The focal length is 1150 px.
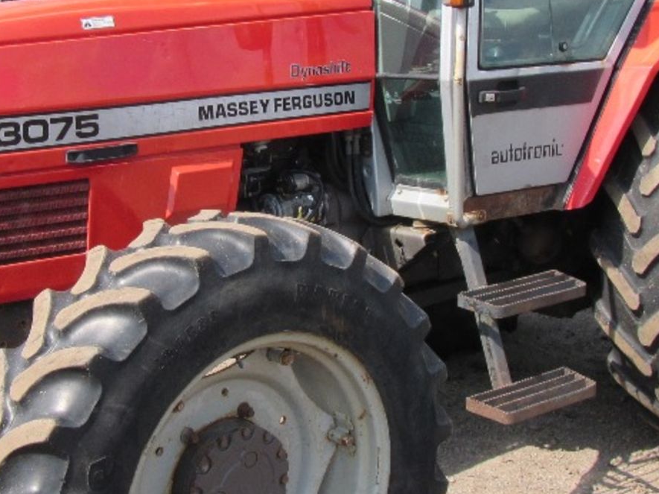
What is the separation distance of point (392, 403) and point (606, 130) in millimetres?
1369

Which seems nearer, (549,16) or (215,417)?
(215,417)

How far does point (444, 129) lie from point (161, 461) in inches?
53.5

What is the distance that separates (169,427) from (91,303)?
39 centimetres

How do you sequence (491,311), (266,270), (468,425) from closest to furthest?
(266,270) < (491,311) < (468,425)

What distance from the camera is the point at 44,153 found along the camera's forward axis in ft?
9.47

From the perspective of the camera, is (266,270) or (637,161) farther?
(637,161)

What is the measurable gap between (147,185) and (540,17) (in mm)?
1373

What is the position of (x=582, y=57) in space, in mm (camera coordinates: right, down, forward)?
(821, -614, 3700)

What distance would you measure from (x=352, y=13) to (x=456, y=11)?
307 mm

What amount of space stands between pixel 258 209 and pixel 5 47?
1.01 m

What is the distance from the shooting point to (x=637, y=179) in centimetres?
369

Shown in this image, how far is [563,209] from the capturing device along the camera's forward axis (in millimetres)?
3786

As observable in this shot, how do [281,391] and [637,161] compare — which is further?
[637,161]

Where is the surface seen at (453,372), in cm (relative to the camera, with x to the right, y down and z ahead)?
(52, 53, 490)

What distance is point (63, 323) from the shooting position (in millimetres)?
2436

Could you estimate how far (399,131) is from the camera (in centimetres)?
357

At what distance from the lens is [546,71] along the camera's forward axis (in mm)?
3599

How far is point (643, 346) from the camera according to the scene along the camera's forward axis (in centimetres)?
365

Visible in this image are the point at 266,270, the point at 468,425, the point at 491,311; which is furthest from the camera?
the point at 468,425

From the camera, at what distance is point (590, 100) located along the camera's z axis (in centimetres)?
375

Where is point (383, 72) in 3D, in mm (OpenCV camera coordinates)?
(165, -537, 3500)

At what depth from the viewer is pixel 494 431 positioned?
4.30 metres
